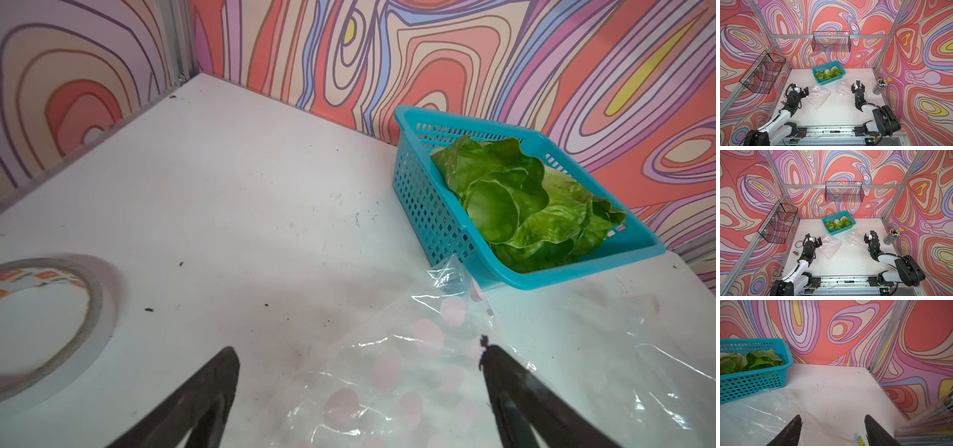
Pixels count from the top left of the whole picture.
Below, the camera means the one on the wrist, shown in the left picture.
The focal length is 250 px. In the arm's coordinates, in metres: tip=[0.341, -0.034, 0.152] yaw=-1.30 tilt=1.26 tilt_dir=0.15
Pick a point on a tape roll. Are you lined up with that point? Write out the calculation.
Tape roll: pixel (97, 303)
Going straight down, the gripper lands at: (296, 420)
Gap right in the image ≈ -0.155 m
Gap up in the image ≈ 0.055 m
Image right, in the arm's axes = (cos(yaw), sin(yaw)) = (cos(-1.30), sin(-1.30)) = (0.267, -0.964)
Image up, in the arm's axes = (-sin(yaw), cos(yaw)) = (0.964, 0.267)
Move = gap right * image right + gap up * image up = -0.155 * (0.267, -0.964) + 0.055 * (0.964, 0.267) = (0.012, 0.164) m
Goal = tip + move = (0.341, -0.034) + (0.012, 0.164) = (0.353, 0.130) m
Length of the move = sqrt(0.012^2 + 0.164^2) = 0.164 m
Lined up (within 0.02 m)? 0.164 >= 0.02, so no
